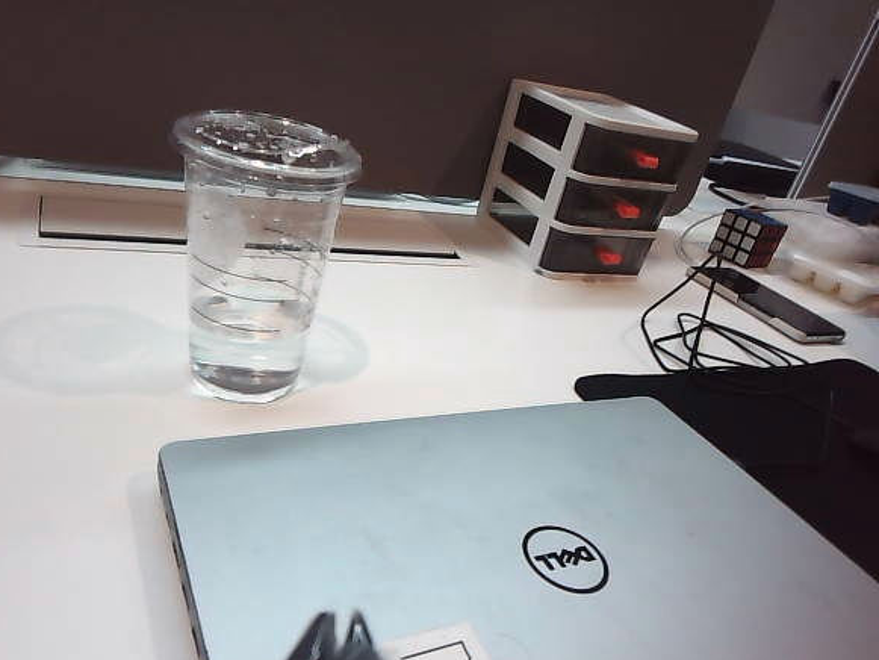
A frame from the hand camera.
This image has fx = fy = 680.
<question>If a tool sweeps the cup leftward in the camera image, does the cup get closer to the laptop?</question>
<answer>no</answer>
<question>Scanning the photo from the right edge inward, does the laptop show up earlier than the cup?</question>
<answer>yes</answer>
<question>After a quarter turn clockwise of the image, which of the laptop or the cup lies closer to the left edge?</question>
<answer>the laptop</answer>
